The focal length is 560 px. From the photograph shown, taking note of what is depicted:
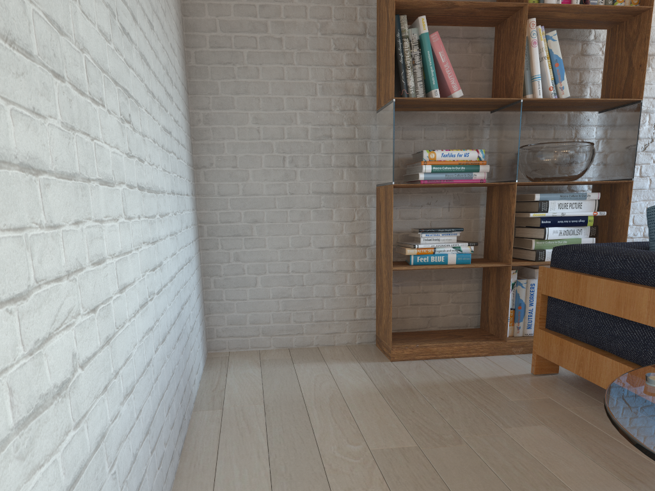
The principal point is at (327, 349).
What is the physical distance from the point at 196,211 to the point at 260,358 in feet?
2.91

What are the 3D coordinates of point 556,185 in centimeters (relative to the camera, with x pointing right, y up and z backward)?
(137, 98, -334)

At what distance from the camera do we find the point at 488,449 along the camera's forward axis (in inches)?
76.5

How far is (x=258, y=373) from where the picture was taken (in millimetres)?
2870

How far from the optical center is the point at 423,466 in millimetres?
1825

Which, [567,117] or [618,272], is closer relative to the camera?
[618,272]

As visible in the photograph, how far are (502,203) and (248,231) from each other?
55.6 inches

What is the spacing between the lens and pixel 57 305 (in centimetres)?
79

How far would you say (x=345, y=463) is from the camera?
1.86 metres

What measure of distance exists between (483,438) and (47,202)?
5.47 ft

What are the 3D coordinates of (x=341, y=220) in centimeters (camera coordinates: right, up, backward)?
(8, 74, -322)

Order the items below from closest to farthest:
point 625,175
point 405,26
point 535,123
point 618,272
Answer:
point 618,272 < point 405,26 < point 625,175 < point 535,123

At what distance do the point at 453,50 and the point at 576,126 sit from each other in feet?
2.83

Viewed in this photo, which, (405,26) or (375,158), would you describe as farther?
(375,158)

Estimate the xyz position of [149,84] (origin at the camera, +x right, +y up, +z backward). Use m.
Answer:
(-0.54, 0.81, -1.70)

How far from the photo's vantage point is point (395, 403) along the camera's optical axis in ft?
7.90

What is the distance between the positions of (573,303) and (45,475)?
7.46 ft

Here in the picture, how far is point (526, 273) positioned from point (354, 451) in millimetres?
1845

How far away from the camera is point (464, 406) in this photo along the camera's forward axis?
2.35m

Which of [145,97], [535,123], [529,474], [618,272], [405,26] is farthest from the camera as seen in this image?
[535,123]

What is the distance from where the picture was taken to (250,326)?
330 centimetres

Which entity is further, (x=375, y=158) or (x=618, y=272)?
(x=375, y=158)

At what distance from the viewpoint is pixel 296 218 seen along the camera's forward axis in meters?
3.18
